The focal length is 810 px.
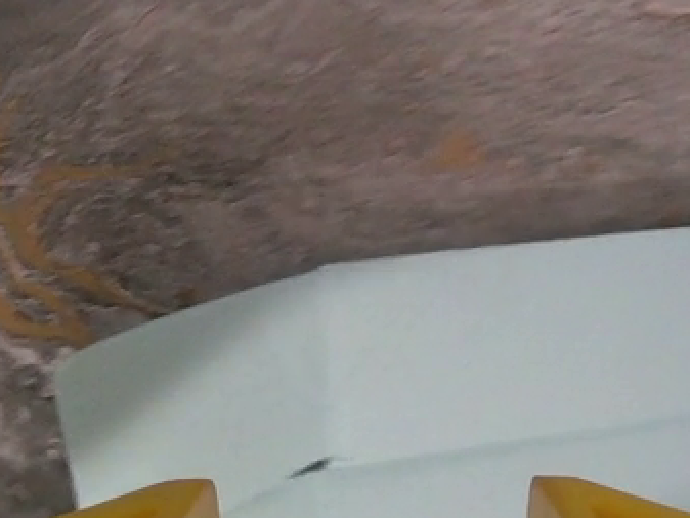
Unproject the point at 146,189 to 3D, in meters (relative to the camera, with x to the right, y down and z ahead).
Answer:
(-0.033, -0.012, 0.136)

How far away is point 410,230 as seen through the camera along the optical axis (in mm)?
146

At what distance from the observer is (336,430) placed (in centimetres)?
14.5

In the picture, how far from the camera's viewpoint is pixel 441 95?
0.145m

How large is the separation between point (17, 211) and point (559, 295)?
9.7cm

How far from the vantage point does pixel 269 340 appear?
0.140m

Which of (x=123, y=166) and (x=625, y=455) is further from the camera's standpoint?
(x=625, y=455)

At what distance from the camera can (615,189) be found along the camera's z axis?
0.504 feet

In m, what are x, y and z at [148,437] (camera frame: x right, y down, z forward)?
(-0.033, 0.030, 0.138)

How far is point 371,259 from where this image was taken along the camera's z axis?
0.145m

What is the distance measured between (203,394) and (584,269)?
0.073m

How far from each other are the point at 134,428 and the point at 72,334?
0.062ft

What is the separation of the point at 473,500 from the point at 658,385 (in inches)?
1.68

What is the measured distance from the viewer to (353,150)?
14.2cm

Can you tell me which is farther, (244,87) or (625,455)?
(625,455)

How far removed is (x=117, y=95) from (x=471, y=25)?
0.064 meters

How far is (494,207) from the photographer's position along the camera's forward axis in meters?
0.149

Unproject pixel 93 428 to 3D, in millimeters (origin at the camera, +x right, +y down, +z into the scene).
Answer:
(-42, 28, 136)

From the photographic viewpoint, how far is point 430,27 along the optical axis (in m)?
0.143

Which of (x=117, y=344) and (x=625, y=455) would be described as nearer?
(x=117, y=344)

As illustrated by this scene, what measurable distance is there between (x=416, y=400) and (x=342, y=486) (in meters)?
0.020
